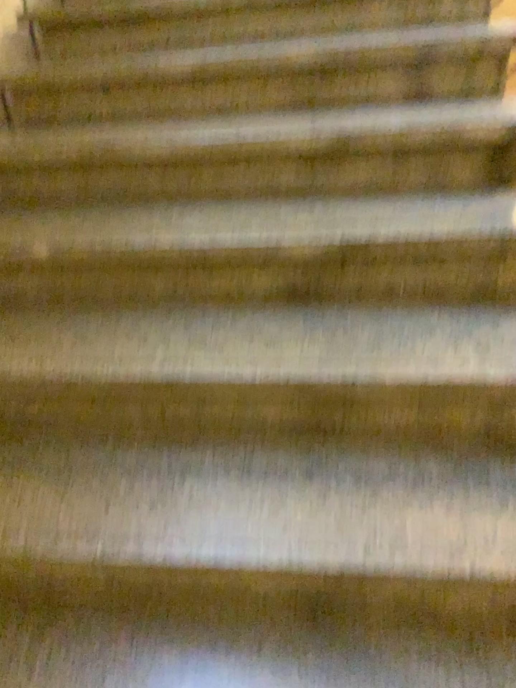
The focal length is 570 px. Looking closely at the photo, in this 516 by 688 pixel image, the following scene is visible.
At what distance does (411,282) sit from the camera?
131 cm

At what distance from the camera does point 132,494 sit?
112cm

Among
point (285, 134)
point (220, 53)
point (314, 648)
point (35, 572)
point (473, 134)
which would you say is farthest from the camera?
point (220, 53)

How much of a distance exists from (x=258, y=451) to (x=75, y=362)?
44cm

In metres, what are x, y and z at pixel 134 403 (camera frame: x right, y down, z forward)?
(-0.27, 0.14, 1.24)

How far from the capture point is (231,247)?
4.38ft

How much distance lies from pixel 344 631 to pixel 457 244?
2.68ft

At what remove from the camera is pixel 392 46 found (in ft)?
5.94

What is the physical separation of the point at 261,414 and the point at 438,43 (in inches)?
52.5

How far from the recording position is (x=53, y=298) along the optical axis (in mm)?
1501

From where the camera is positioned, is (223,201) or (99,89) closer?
(223,201)

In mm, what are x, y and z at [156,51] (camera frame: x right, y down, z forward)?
(-346, -977, 1951)

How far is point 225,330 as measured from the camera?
1321 millimetres

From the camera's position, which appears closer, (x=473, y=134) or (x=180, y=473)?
(x=180, y=473)

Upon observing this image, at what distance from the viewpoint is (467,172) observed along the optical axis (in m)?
1.43

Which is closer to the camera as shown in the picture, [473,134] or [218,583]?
[218,583]

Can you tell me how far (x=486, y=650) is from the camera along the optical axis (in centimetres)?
97

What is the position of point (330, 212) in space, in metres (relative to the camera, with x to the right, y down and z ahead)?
(0.19, -0.32, 1.45)

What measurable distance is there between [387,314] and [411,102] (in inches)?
28.9

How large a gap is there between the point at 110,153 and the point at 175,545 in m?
1.08

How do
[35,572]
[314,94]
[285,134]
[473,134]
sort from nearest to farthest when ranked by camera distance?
1. [35,572]
2. [473,134]
3. [285,134]
4. [314,94]

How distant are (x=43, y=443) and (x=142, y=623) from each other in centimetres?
45

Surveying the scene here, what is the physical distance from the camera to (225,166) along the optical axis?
1.54 meters
